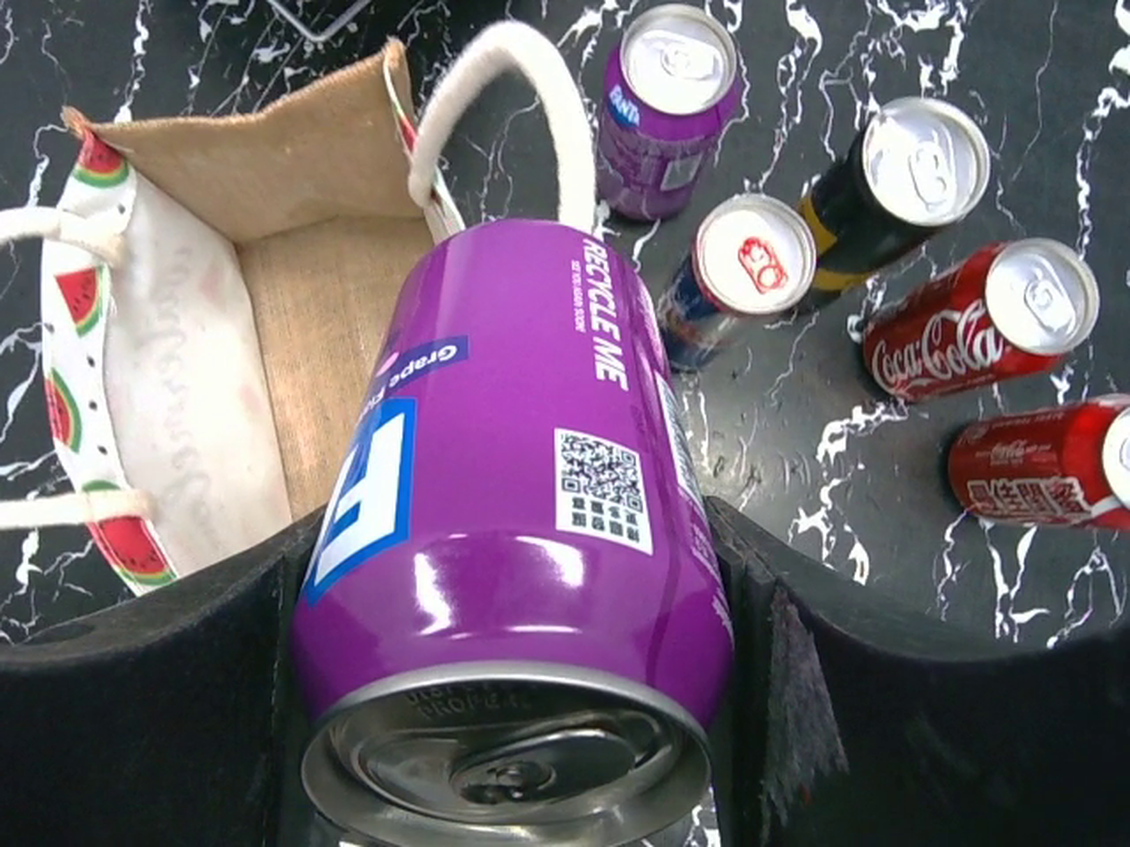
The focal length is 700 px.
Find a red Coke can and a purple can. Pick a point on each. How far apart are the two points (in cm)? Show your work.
Red Coke can: pixel (1007, 313), depth ~ 31.0 cm
Purple can: pixel (516, 639), depth ~ 8.1 cm
Offset in the image plane ~ 21.9 cm
Depth offset = 31.0 - 8.1 = 22.9 cm
Distance = sqrt(offset in the image plane**2 + depth offset**2) = sqrt(21.9**2 + 22.9**2) = 31.7 cm
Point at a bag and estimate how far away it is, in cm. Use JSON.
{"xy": [230, 256], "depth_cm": 37.9}
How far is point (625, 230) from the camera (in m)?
0.426
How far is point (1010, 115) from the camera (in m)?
0.446
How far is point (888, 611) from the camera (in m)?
0.084
